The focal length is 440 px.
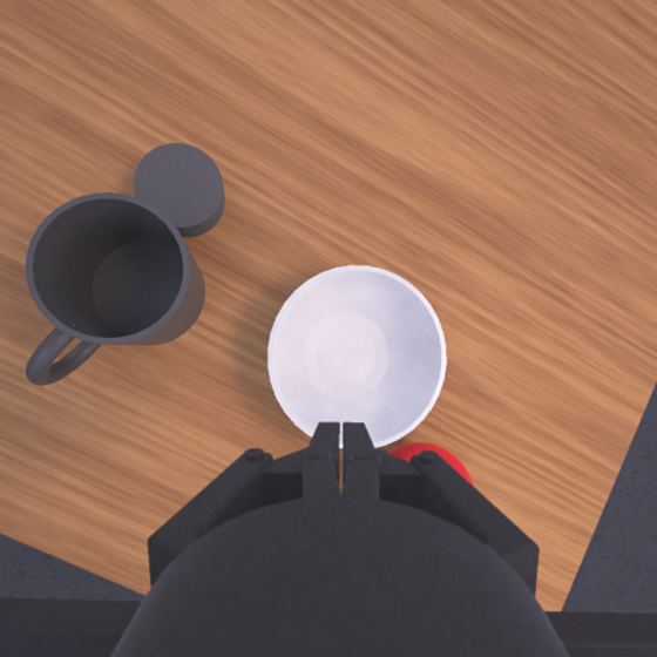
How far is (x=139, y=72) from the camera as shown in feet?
0.985

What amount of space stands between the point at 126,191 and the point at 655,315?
16.55 inches

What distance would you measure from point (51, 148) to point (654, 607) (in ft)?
5.503

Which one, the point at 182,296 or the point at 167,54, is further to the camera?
the point at 167,54

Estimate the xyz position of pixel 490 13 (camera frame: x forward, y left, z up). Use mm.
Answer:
(352, -129, 251)

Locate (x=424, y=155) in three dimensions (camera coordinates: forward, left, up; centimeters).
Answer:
(33.6, -7.3, 13.1)

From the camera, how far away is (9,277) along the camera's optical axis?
280mm

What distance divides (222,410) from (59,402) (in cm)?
10.2

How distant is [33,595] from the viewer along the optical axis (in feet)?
3.097

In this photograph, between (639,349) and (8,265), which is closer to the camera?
(8,265)

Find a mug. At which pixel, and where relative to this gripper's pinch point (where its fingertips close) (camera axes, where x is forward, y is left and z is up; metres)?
(108, 280), offset (0.154, 0.147, 0.070)

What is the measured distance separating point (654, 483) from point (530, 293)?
4.113 ft

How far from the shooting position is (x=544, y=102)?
14.06 inches

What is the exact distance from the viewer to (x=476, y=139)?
34.5cm

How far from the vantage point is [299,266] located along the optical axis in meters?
0.314

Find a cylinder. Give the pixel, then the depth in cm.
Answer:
[182,187], 27.7 cm

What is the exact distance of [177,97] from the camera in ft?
0.998

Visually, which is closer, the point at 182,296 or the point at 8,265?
the point at 182,296

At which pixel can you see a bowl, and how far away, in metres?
(357, 353), 0.315 metres

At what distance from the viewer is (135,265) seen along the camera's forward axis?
0.952ft
